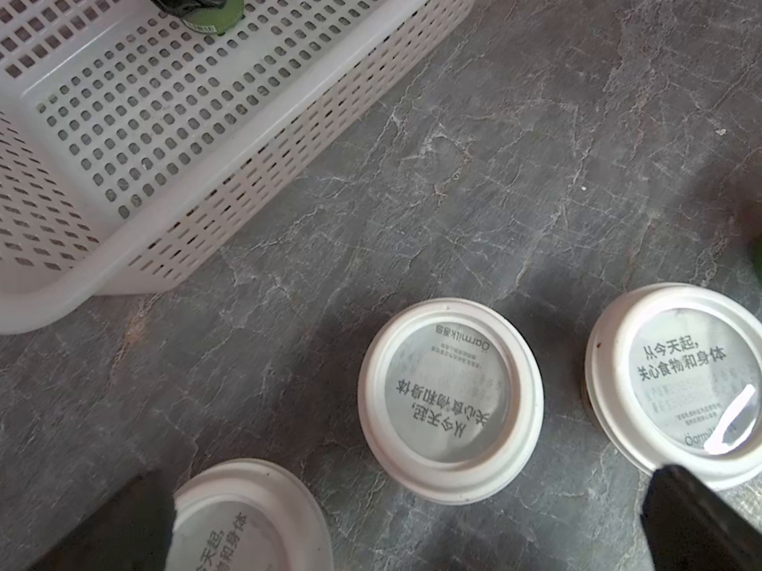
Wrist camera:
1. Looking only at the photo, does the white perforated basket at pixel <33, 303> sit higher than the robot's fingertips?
yes
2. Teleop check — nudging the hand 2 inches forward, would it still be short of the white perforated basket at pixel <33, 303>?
yes
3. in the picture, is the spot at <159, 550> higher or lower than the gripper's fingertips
lower
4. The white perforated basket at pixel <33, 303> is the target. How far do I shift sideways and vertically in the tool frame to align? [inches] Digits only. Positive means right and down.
-5.5, 0.9
